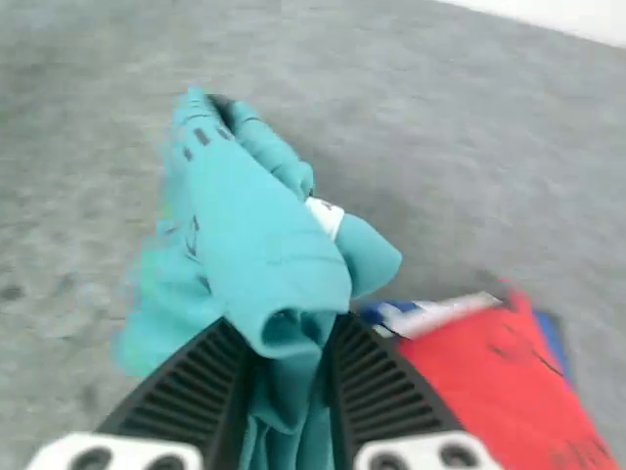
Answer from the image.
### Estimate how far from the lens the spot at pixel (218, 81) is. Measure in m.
about 0.316 m

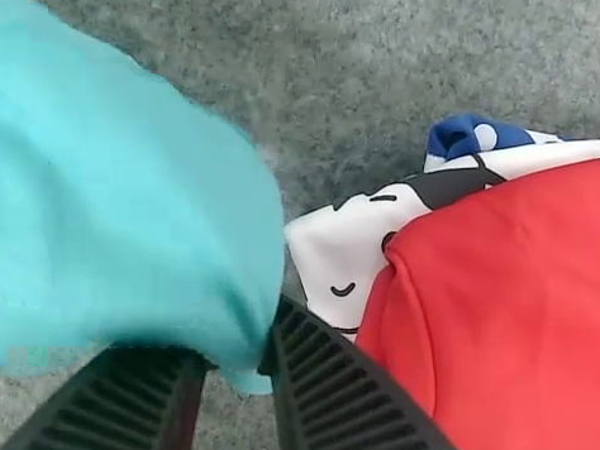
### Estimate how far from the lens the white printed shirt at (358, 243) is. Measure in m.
about 0.205 m

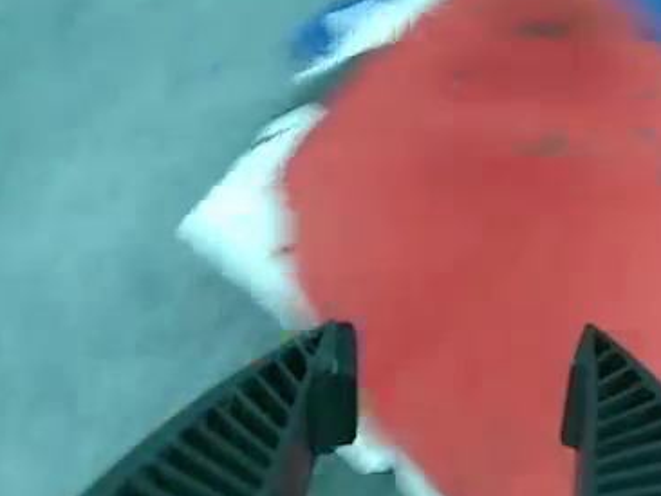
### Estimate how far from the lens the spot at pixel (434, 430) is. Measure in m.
about 0.221 m

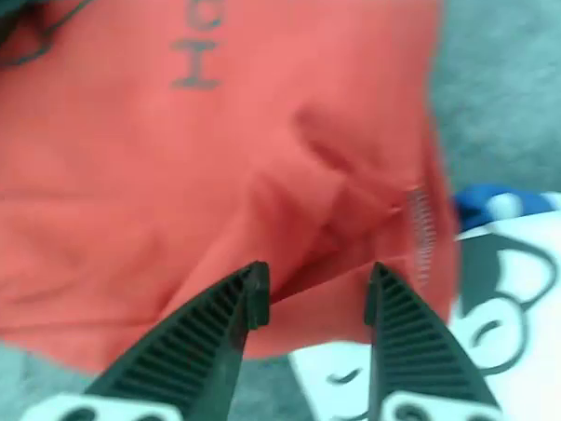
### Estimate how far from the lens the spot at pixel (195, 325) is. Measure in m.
about 0.099 m

